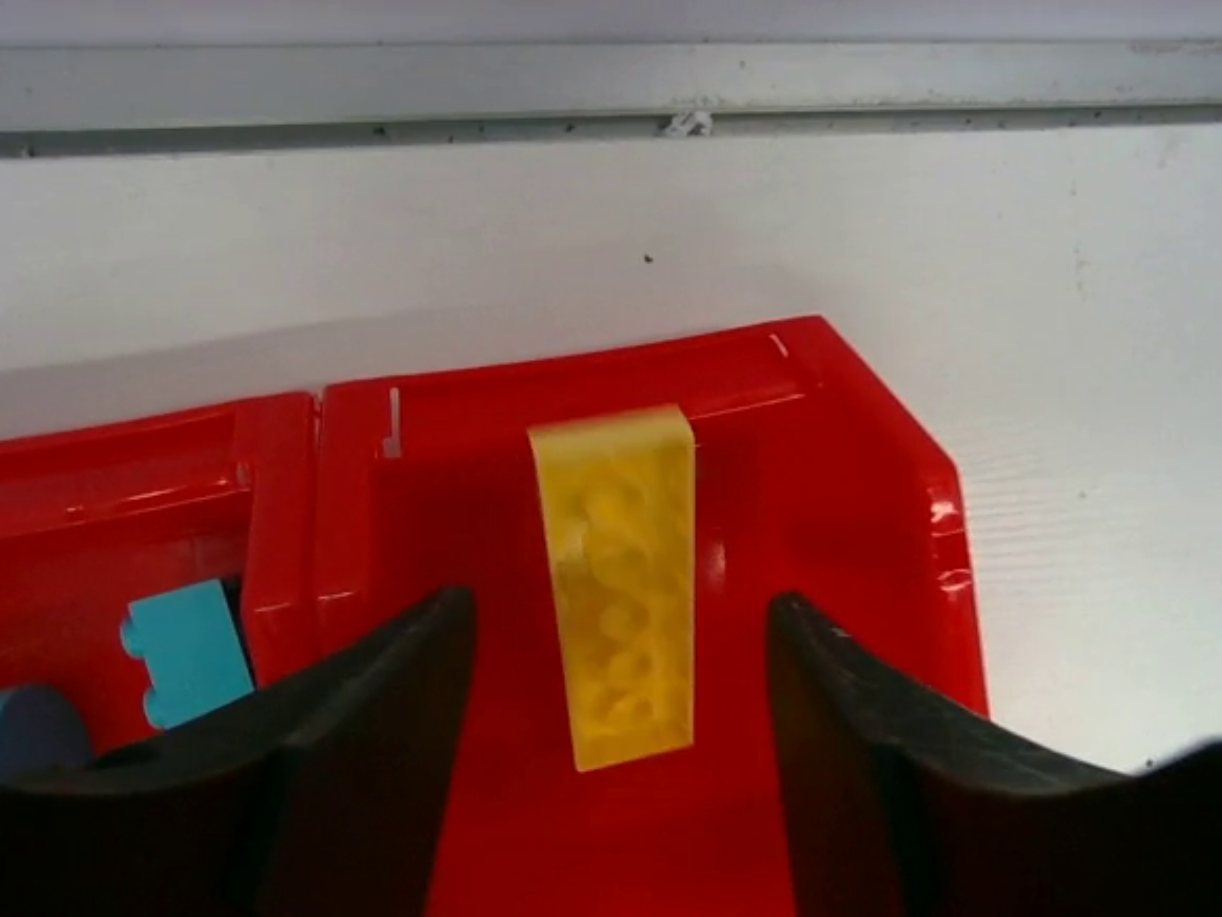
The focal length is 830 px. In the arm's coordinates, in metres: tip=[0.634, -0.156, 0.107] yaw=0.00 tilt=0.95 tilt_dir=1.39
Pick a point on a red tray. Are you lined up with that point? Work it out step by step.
Red tray: pixel (622, 884)
Going straight down, the gripper lands at: (599, 601)
Offset right in the image: about 0.017 m
Offset up in the image: about -0.079 m
Image right, in the arm's axes = (cos(yaw), sin(yaw)) = (cos(0.00), sin(0.00)) = (1.000, 0.000)
Image up, in the arm's axes = (-sin(yaw), cos(yaw)) = (0.000, 1.000)
Move = offset right * image right + offset up * image up = 0.017 * (1.000, 0.000) + (-0.079) * (0.000, 1.000) = (0.017, -0.079) m
New position = tip + move = (0.634, -0.156) + (0.017, -0.079) = (0.651, -0.235) m
Distance to move = sqrt(0.017^2 + (-0.079)^2) = 0.081 m
Lined up (within 0.02 m)? 0.081 >= 0.02, so no
